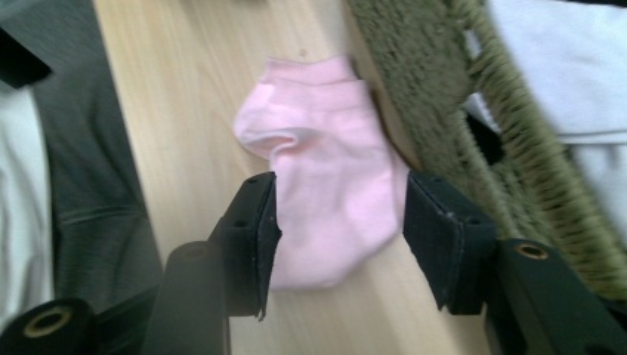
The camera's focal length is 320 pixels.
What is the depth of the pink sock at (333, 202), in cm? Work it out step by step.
Physical span: about 13.3 cm
Edges: (307, 85), (349, 271)
Apparent span = sqrt((349 - 307)^2 + (271 - 85)^2) = 191 px
Depth = focal length * physical span / apparent span = 320 * 13.3 / 191 = 22.3 cm
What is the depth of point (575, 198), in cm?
9.8
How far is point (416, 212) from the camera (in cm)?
9.3
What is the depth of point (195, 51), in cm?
25.4
